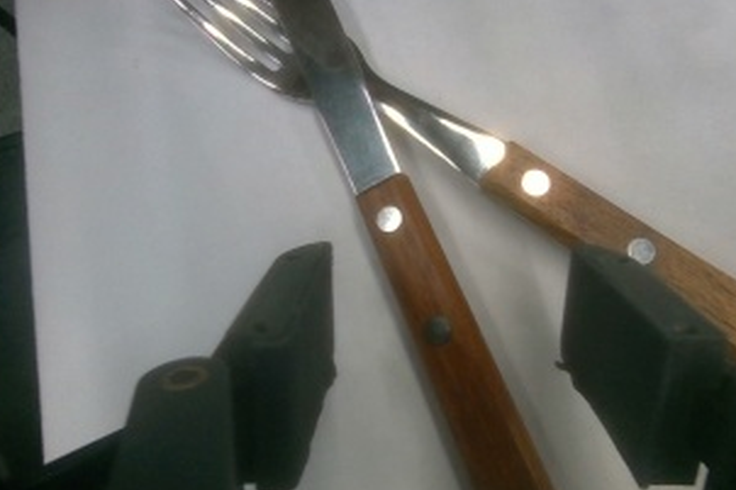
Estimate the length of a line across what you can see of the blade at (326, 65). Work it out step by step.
True size ≈ 1.4 cm
Endpoints: (305, 74), (355, 54)
Apparent size = √((355 − 305)² + (74 − 54)²) = 54 px
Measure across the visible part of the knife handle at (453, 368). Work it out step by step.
True size ≈ 1.3 cm
Endpoints: (430, 380), (488, 353)
Apparent size = √((488 − 430)² + (380 − 353)²) = 64 px
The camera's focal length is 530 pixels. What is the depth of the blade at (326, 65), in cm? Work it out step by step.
Depth = focal length × true size / apparent size = 530 × 1.4 / 54 = 13.7 cm
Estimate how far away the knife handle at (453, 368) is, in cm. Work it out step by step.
Depth = focal length × true size / apparent size = 530 × 1.3 / 64 = 10.8 cm
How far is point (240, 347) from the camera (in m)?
0.069
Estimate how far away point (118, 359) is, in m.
0.130
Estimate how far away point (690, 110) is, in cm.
13.2
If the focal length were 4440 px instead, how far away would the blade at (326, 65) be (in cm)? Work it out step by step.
Depth = focal length × true size / apparent size = 4440 × 1.4 / 54 = 115.1 cm
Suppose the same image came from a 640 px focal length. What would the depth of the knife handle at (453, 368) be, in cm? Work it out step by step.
Depth = focal length × true size / apparent size = 640 × 1.3 / 64 = 13.0 cm
